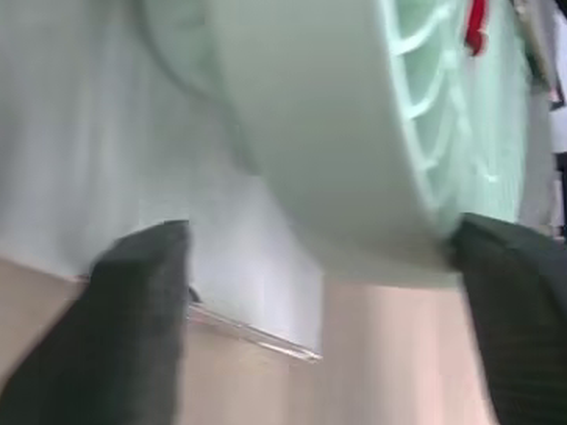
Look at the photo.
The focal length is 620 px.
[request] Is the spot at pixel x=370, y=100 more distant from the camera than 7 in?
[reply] No
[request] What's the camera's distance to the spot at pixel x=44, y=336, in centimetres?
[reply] It's roughly 6.9 cm from the lens.
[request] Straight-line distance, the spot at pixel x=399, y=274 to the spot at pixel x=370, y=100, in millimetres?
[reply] ~37 mm
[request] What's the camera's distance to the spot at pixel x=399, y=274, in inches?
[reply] The camera is 3.9 in from the spot at pixel x=399, y=274.
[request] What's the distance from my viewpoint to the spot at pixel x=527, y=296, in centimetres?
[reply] Its depth is about 7.2 cm.
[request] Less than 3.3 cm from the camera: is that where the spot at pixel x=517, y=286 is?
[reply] No
